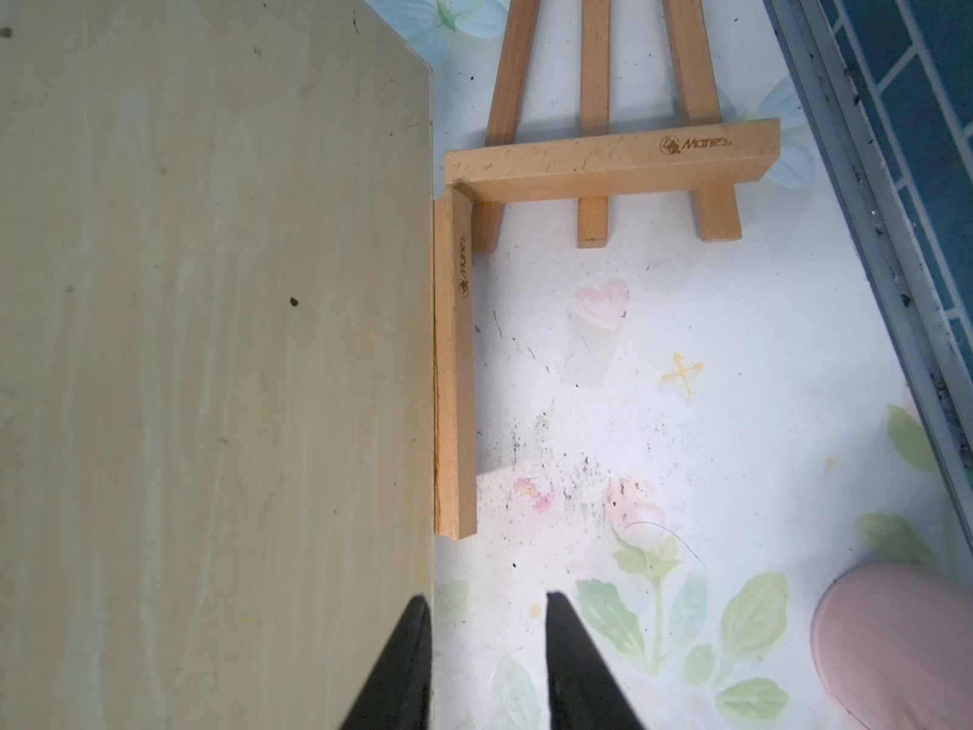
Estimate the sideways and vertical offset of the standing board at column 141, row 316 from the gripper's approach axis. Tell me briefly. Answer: You'd move 111 mm left and 44 mm up.
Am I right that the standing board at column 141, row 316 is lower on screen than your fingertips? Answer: No.
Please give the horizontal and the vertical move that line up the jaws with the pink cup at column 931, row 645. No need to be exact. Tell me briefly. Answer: You'd go 203 mm right and 94 mm down.
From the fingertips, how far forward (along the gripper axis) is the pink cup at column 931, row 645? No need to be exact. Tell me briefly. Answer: That'd be 52 mm.
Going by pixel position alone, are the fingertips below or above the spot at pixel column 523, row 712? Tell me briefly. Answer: In the picture, the fingertips are above the spot at pixel column 523, row 712.
